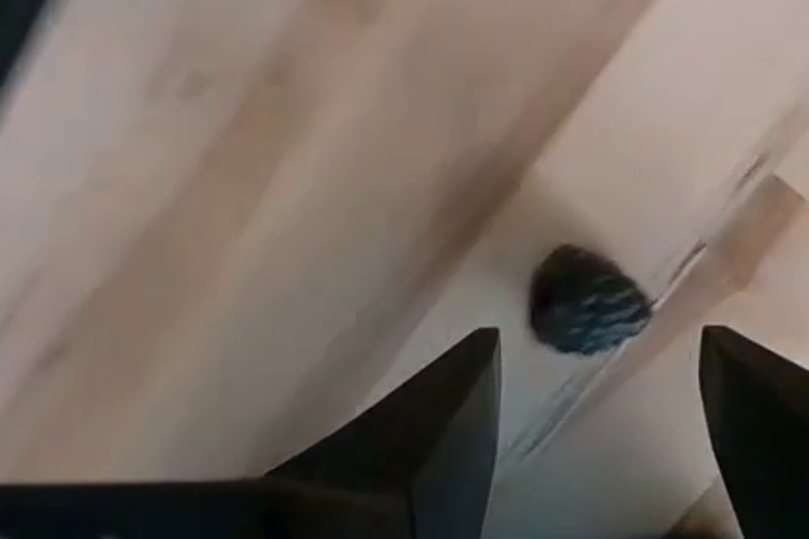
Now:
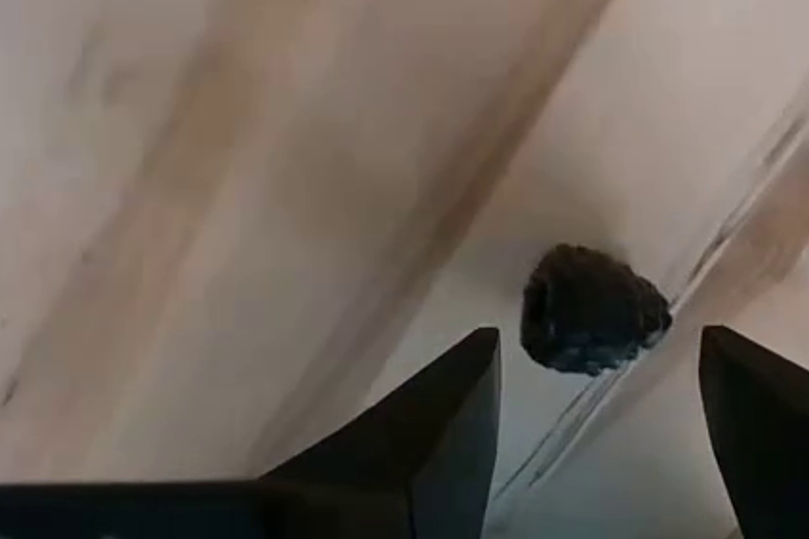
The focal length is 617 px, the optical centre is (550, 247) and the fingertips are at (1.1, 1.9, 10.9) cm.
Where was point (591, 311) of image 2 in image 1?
[588, 301]
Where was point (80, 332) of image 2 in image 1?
[127, 307]
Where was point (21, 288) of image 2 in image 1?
[77, 263]
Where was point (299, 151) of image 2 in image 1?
[345, 156]
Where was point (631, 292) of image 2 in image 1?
[620, 288]
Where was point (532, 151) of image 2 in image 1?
[544, 167]
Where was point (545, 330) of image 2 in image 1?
[551, 313]
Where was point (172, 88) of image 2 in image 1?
[239, 93]
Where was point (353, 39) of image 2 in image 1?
[402, 62]
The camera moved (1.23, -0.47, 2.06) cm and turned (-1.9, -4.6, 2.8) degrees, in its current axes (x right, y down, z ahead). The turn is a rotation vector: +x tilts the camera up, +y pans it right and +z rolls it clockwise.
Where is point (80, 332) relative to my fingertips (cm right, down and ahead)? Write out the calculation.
Same point in image 1: (127, 307)
Lens distortion: small
Corrected for the turn = (127, 307) rotated by (1.9, 4.6, -2.8) degrees = (200, 302)
Shift in x = 200 - 80 = 120 px
Pixels from centre = 200 - 550 = -350 px
Depth = (focal length * move right - pixels from centre * move ahead) / shift = (617 * 1.23 - (-350) * 2.06) / 120 = (758.91 - (-721)) / 120 = 1479.91 / 120 = 12.3 cm
Right of the camera = (x - centre x) * depth / focal length = (80 - 550) * 12.3 / 617 = -9.4 cm
Down from the camera = (y - centre y) * depth / focal length = (332 - 247) * 12.3 / 617 = 1.7 cm
From the fingertips = (right, down, depth) - fingertips = (-9.4, 1.7, 12.3) - (1.1, 1.9, 10.9) = (-10.5, -0.2, 1.4) cm
Between the fingers? no
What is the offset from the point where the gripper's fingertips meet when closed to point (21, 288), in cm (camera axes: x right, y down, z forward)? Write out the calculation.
Same point in image 1: (77, 263)
Lens distortion: small
Corrected for the turn = (77, 263) rotated by (1.9, 4.6, -2.8) degrees = (152, 263)
Shift in x = 152 - 21 = 131 px
Pixels from centre = 152 - 550 = -398 px
Depth = (focal length * move right - pixels from centre * move ahead) / shift = (617 * 1.23 - (-398) * 2.06) / 131 = (758.91 - (-819.88)) / 131 = 1578.79 / 131 = 12.1 cm
Right of the camera = (x - centre x) * depth / focal length = (21 - 550) * 12.1 / 617 = -10.4 cm
Down from the camera = (y - centre y) * depth / focal length = (288 - 247) * 12.1 / 617 = 0.8 cm
From the fingertips = (right, down, depth) - fingertips = (-10.4, 0.8, 12.1) - (1.1, 1.9, 10.9) = (-11.5, -1.1, 1.2) cm
Between the fingers? no
